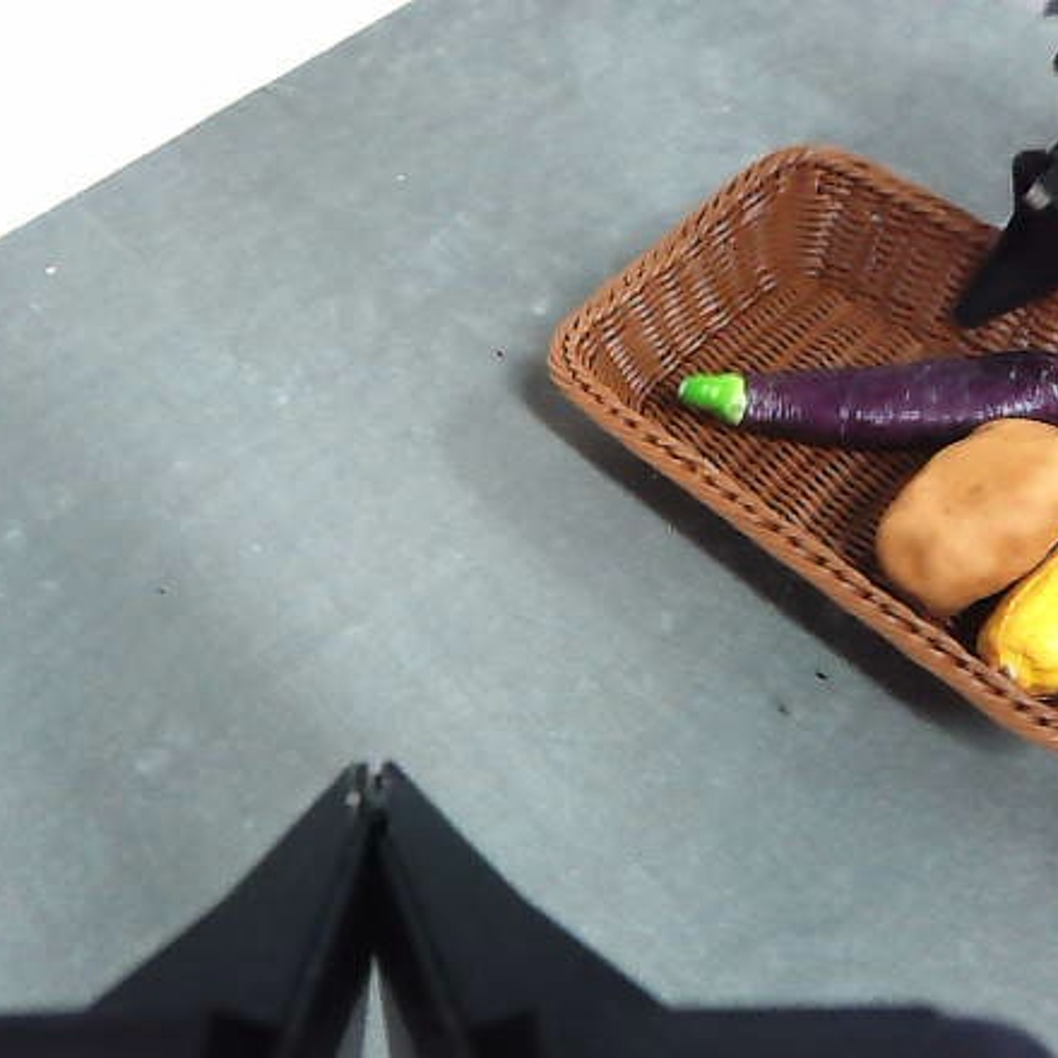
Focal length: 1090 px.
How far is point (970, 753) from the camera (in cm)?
46.1
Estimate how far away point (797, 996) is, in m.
0.419
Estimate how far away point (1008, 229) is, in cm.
51.0
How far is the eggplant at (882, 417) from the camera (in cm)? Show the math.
True size ≈ 3.9 cm
Edge pixels: (879, 367), (885, 446)
Apparent size = √((885 − 879)² + (446 − 367)²) = 79 px
Depth = focal length × true size ÷ apparent size = 1090 × 3.9 ÷ 79 = 53.8 cm
